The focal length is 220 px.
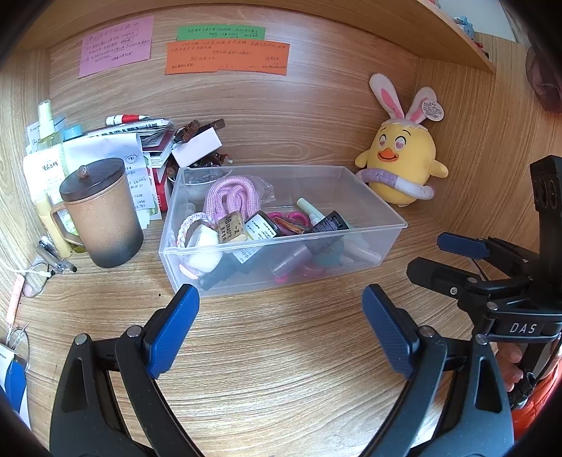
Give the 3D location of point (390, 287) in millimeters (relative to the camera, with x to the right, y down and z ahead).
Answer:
(139, 75, 242)

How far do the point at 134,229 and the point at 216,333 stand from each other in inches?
6.32

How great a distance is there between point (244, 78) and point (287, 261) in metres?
0.309

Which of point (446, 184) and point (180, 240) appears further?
point (446, 184)

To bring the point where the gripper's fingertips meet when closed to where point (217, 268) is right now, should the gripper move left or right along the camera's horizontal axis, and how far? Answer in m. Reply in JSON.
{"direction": "left", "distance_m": 0.053}

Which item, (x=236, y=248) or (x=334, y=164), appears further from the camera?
(x=334, y=164)

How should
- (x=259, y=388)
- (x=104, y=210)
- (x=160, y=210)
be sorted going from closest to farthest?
(x=259, y=388), (x=104, y=210), (x=160, y=210)

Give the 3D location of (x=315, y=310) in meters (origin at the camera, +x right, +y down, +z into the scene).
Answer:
(0.036, 0.086, 0.211)

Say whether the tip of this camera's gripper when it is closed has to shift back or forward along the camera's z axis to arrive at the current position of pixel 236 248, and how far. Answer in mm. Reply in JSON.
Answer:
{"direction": "forward", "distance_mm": 37}

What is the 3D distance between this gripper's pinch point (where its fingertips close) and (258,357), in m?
0.088

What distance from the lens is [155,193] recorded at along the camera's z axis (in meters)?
0.270

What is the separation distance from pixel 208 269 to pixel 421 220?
409 millimetres

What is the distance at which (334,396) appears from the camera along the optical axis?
0.454ft

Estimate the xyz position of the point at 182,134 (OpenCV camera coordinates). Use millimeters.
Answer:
(-154, -144, 289)

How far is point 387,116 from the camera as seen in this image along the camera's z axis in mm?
409

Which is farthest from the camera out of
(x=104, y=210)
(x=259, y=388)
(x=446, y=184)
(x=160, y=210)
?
(x=446, y=184)

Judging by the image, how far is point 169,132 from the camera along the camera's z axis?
0.281 meters

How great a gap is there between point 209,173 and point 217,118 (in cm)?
12.7

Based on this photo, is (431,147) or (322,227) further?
(431,147)

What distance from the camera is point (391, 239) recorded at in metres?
0.233

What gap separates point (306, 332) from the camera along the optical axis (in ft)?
0.622

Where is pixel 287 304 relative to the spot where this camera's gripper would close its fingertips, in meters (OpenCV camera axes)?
(0.007, 0.044, 0.084)

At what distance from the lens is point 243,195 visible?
0.275 meters

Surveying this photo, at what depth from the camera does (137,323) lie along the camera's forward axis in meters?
0.166

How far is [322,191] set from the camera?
13.91 inches

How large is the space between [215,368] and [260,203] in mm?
204

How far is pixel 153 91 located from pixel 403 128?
452 mm
